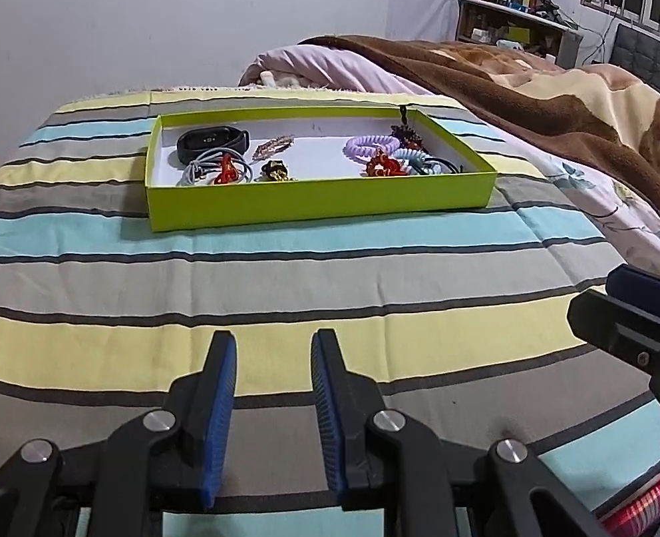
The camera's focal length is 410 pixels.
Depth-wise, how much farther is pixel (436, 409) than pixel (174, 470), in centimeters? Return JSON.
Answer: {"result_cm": 11.8}
